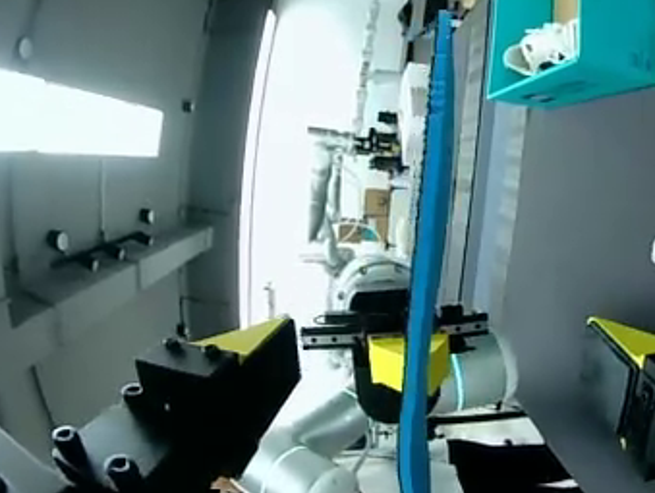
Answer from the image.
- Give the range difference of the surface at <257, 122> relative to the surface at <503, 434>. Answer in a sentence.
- The distance from the camera to the surface at <257, 122> minus the distance to the surface at <503, 434> comes out to 2.32 m.
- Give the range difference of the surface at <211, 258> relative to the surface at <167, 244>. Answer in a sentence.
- The distance from the camera to the surface at <211, 258> minus the distance to the surface at <167, 244> comes out to 1.09 m.
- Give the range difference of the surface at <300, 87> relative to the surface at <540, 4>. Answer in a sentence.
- The distance from the camera to the surface at <300, 87> minus the distance to the surface at <540, 4> comes out to 3.99 m.
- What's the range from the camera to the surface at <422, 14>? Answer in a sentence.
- The surface at <422, 14> appears at a camera distance of 3.08 m.
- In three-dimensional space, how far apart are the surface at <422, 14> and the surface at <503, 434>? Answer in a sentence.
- The Euclidean distance from the surface at <422, 14> to the surface at <503, 434> measures 3.51 m.
